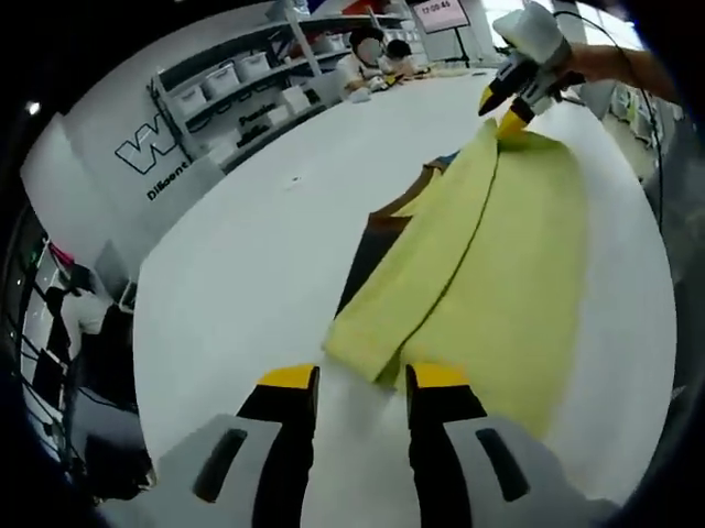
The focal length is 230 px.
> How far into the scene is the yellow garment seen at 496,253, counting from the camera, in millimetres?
155 millimetres
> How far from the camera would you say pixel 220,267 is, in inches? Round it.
12 inches
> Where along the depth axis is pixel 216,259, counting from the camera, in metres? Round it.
0.33 metres
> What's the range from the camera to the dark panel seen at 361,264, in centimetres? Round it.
21 centimetres
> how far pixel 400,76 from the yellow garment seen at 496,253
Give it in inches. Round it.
50 inches
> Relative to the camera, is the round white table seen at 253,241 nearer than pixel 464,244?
No
